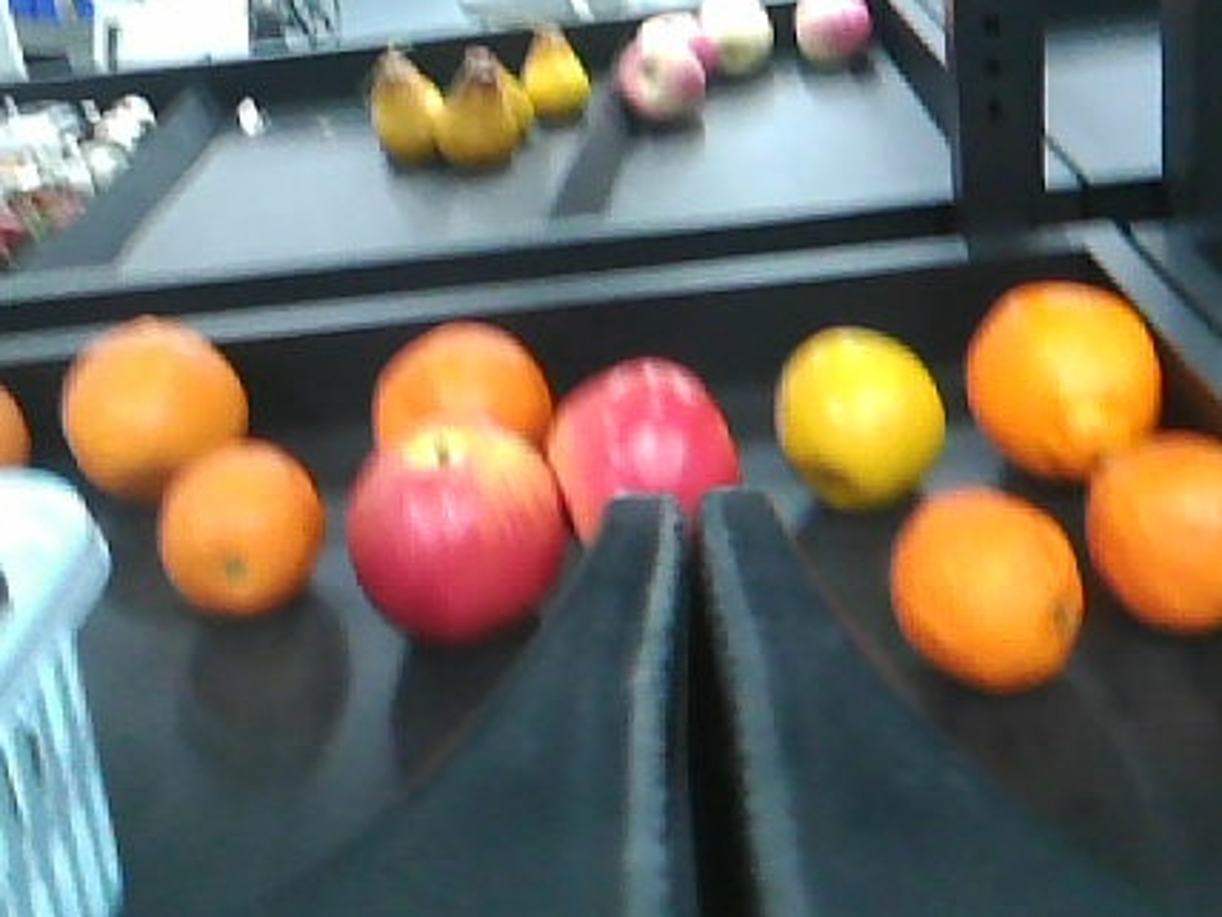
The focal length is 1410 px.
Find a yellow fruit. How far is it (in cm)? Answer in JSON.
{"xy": [857, 409], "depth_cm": 67.7}
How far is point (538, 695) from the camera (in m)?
0.084
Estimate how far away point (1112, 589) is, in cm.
62.2
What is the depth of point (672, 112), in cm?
134.4
